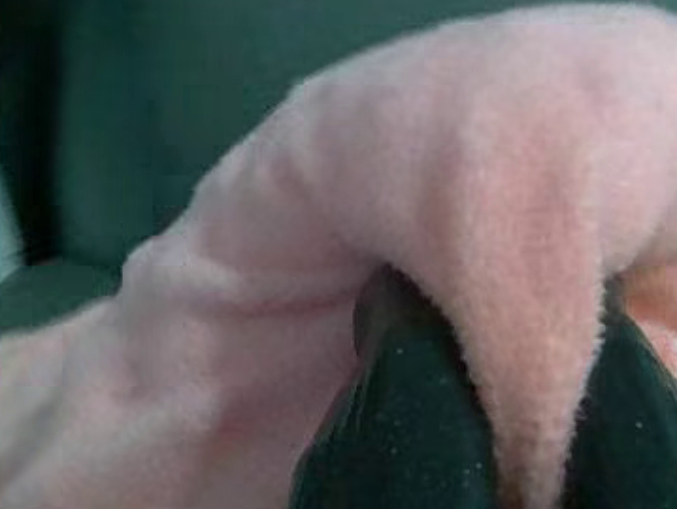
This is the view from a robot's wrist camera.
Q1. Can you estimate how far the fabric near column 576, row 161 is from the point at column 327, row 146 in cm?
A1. About 3.6 centimeters

